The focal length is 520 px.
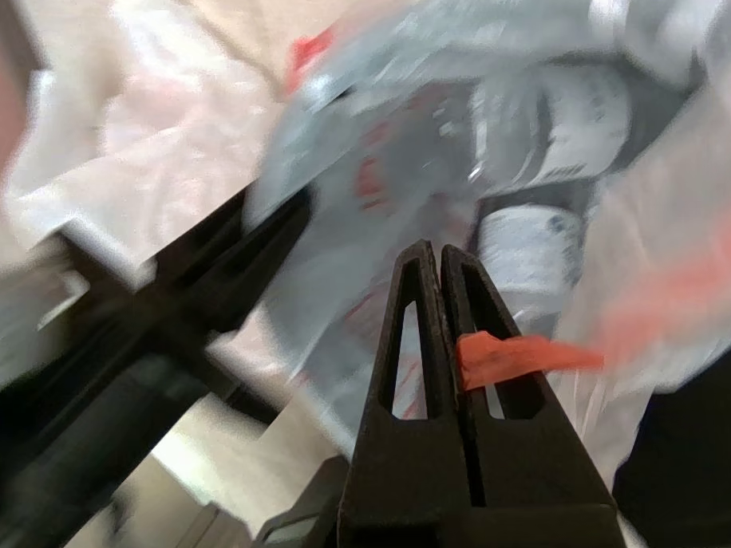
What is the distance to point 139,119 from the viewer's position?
51.7 cm

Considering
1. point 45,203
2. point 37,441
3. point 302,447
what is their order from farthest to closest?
point 302,447 > point 45,203 > point 37,441

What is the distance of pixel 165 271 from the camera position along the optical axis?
22.1 cm

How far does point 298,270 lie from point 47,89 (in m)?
0.432

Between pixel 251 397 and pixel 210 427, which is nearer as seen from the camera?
pixel 251 397

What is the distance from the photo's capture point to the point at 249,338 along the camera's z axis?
23.32 inches

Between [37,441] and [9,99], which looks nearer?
[37,441]

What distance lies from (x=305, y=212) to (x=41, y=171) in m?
0.404

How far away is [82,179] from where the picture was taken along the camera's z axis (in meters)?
0.485

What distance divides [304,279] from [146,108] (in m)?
0.359

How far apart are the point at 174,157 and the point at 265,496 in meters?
0.749

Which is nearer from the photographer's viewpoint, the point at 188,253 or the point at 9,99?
the point at 188,253

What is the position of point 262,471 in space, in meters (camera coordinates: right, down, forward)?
(-0.185, 0.361, 0.947)

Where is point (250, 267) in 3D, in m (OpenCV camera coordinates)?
(-0.048, -0.003, 0.223)

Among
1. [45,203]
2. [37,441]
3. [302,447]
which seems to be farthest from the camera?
[302,447]

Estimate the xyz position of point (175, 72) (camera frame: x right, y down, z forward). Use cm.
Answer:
(-18.2, -19.4, 50.9)

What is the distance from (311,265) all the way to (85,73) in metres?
0.501

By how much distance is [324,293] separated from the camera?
259 mm

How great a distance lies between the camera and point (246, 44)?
502mm

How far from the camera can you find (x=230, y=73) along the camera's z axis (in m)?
0.491

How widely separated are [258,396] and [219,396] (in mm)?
15

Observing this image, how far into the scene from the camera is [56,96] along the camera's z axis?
21.12 inches

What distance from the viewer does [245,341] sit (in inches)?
23.53
